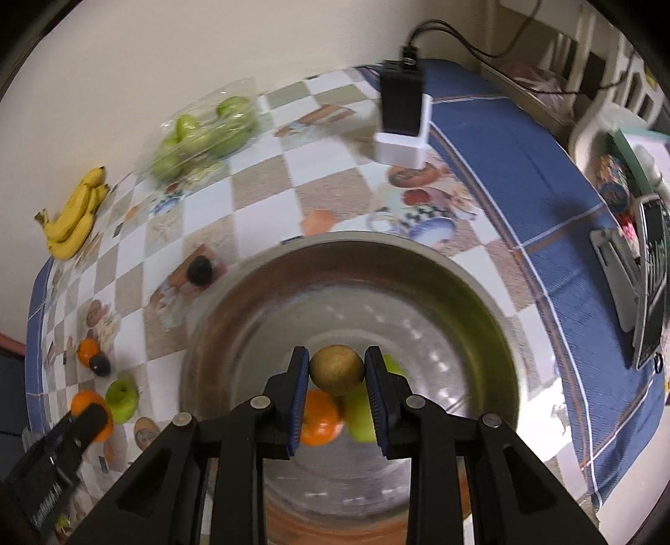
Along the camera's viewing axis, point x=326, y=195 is 0.225 meters out.
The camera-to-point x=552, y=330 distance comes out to 0.148 meters.
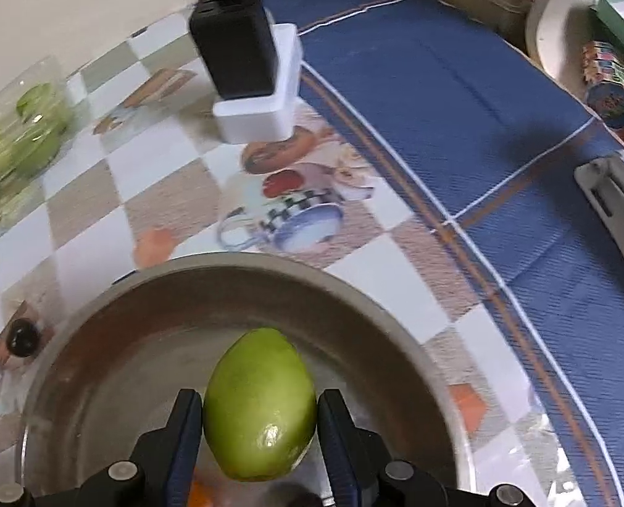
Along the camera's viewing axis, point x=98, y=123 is 0.295 meters out.
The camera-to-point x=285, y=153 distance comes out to 0.246 meters.
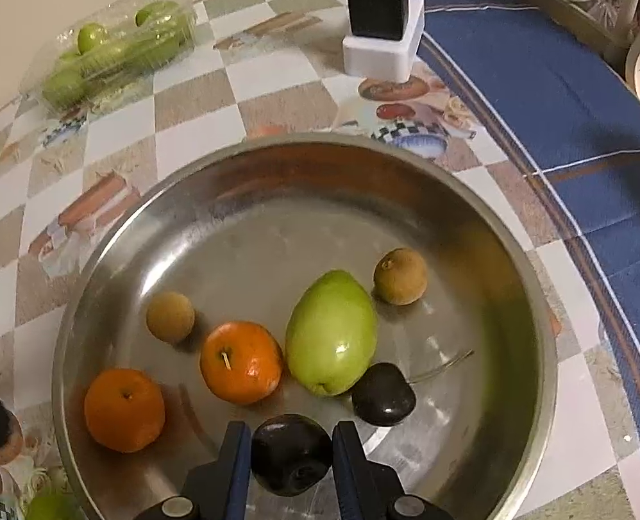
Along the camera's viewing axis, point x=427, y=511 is 0.069 meters out.
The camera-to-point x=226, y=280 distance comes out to 0.206 meters.
